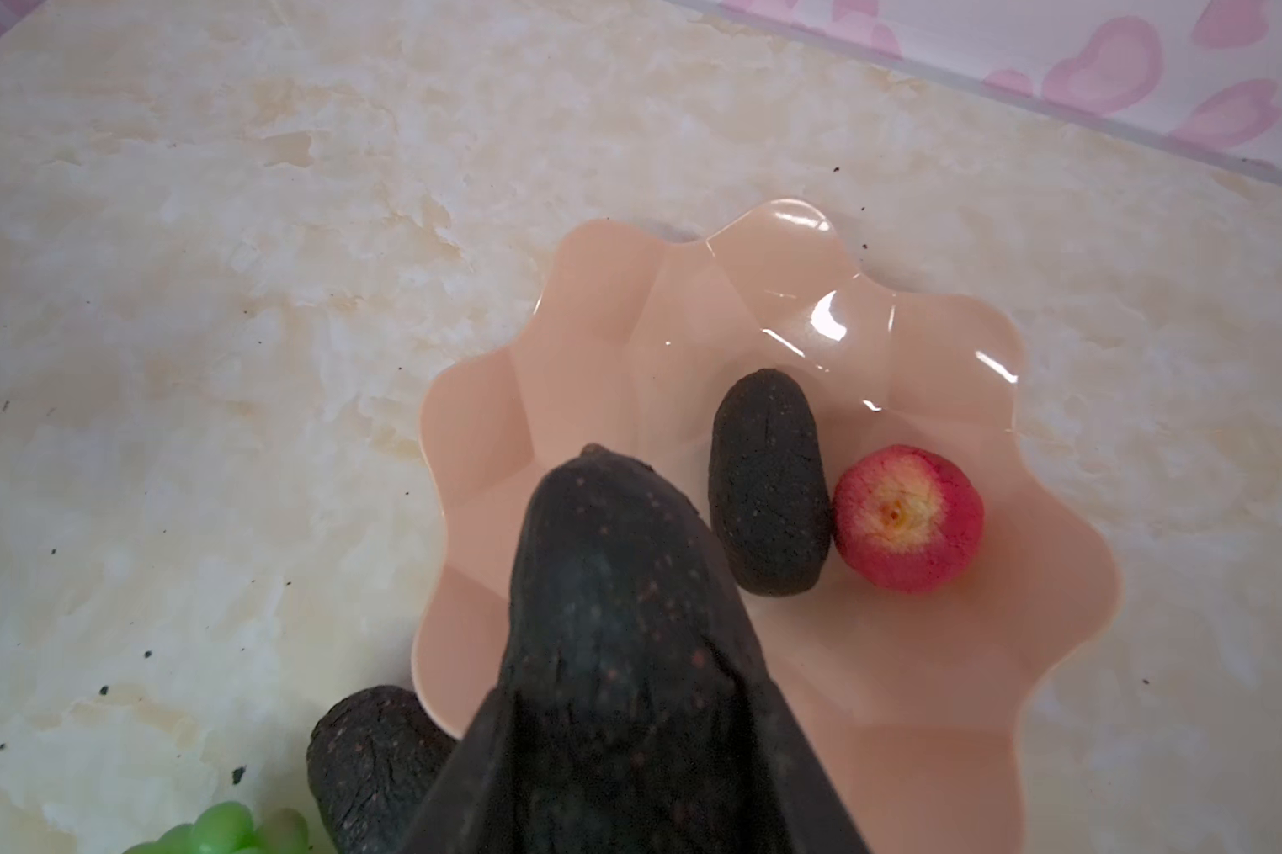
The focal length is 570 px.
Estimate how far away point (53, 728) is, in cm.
24.3
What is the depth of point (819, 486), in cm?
22.5
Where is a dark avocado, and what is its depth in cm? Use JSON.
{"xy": [767, 480], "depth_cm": 22.4}
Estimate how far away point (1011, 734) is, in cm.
18.7
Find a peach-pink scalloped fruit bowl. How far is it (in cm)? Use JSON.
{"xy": [907, 679], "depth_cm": 21.2}
